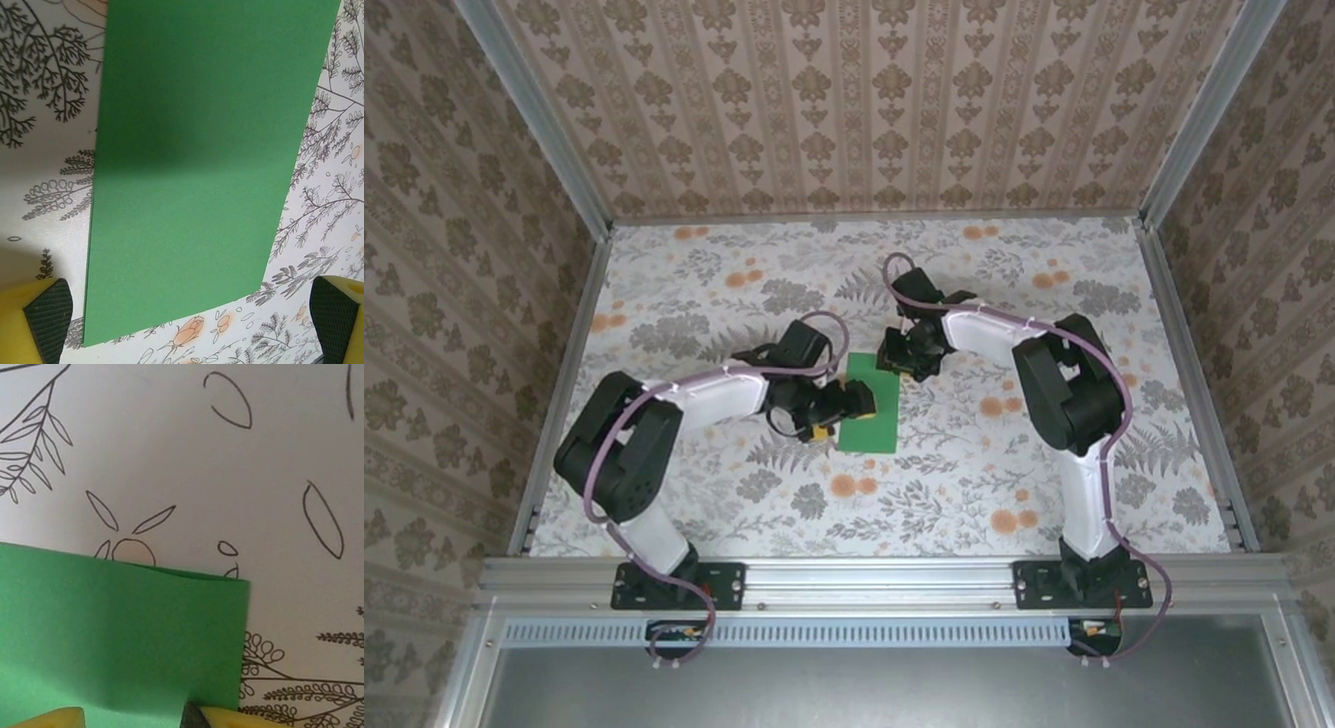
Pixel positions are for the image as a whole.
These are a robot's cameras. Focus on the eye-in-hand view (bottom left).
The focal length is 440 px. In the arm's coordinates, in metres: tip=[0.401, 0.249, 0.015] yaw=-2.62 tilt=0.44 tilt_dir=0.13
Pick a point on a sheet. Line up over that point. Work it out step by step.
Sheet: at (56, 614)
Where the gripper would land: (148, 717)
Error right in the image ≈ -0.021 m
Error up in the image ≈ 0.021 m
Image right, in the arm's axes = (cos(yaw), sin(yaw)) = (cos(-2.62), sin(-2.62)) = (-0.867, -0.498)
Image up, in the arm's axes = (-sin(yaw), cos(yaw)) = (0.498, -0.867)
Move = error right × image right + error up × image up = -0.021 × (-0.867, -0.498) + 0.021 × (0.498, -0.867) = (0.029, -0.008) m
New position = tip + move = (0.401, 0.249) + (0.029, -0.008) = (0.430, 0.241) m
Length of the move = √(0.029² + (-0.008)²) = 0.030 m
Lined up before the move (within 0.02 m)? 0.030 ≥ 0.02, so no
